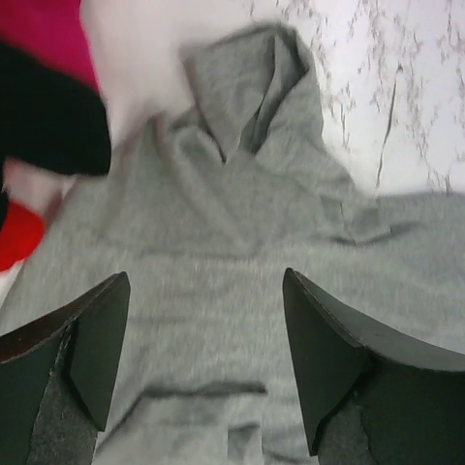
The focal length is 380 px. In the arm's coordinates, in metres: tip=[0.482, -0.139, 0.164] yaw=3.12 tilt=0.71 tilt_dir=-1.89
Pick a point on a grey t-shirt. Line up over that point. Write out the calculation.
Grey t-shirt: at (223, 223)
Where the gripper would land: (160, 219)
Gap right in the image ~ 0.050 m
Gap up in the image ~ -0.005 m
Image right, in the arm's axes = (cos(yaw), sin(yaw)) = (cos(3.12), sin(3.12)) = (-1.000, 0.022)
Image up, in the arm's axes = (-sin(yaw), cos(yaw)) = (-0.022, -1.000)
Move = gap right * image right + gap up * image up = 0.050 * (-1.000, 0.022) + (-0.005) * (-0.022, -1.000) = (-0.050, 0.006) m
Target = tip + move = (0.482, -0.139) + (-0.050, 0.006) = (0.432, -0.133) m
Distance to move = sqrt((-0.050)**2 + 0.006**2) = 0.050 m
Lined up already (within 0.02 m)? 0.050 >= 0.02, so no
